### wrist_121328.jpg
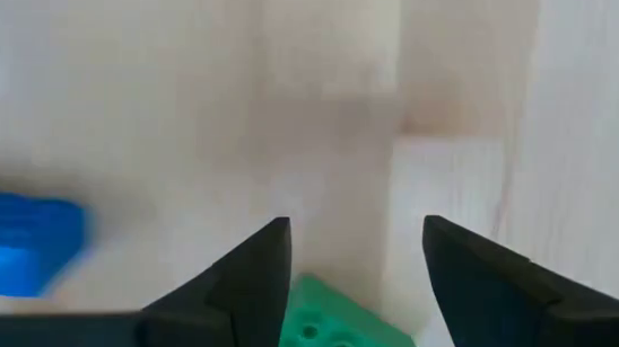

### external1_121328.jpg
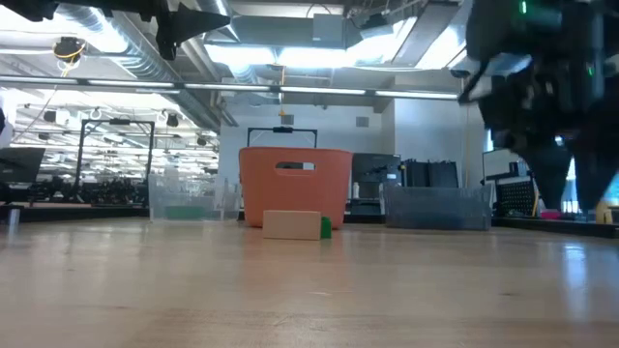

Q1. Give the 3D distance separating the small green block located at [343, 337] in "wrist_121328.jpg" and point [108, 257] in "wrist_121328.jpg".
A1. Approx. 3.9 inches

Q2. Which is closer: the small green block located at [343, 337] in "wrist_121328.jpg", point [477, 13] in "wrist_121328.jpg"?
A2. Point [477, 13] in "wrist_121328.jpg"

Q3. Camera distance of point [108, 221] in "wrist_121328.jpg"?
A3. Approx. 5.6 inches

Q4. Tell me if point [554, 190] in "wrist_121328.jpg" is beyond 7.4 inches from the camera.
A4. No

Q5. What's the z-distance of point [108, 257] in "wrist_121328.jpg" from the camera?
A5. Approx. 5.8 inches

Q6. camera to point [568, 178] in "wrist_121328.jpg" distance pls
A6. Approx. 5.6 inches

